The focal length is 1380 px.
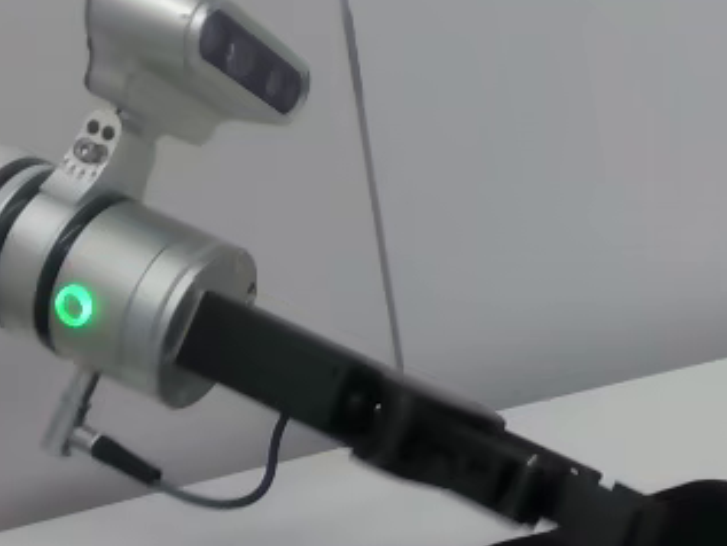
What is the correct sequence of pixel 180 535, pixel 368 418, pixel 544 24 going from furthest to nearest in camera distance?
pixel 544 24 > pixel 180 535 > pixel 368 418

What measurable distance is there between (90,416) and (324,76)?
0.737 ft

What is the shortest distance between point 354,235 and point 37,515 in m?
0.231

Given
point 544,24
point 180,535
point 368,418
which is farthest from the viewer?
point 544,24

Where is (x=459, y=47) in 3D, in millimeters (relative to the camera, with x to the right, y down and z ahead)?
(52, -122, 752)

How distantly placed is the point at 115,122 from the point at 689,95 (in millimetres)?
424

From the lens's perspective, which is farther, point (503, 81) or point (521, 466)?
point (503, 81)

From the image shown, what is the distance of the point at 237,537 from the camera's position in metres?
0.637

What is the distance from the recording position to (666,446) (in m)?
0.664

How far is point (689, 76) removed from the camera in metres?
0.784

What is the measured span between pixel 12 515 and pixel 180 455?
3.74 inches

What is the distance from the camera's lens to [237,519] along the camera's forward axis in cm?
65.6

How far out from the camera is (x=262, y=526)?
64.3cm

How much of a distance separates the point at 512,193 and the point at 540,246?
36mm

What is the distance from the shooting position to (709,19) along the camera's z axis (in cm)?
77.8

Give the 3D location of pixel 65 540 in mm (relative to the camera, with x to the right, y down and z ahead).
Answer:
(-143, 128, 665)

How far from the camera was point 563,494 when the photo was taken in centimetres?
43.1

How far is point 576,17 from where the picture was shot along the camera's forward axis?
2.498 feet

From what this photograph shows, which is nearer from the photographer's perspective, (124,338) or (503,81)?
(124,338)

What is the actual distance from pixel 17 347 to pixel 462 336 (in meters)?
0.248

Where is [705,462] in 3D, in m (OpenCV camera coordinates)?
(0.157, 0.087, 0.640)

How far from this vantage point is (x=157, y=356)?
16.87 inches
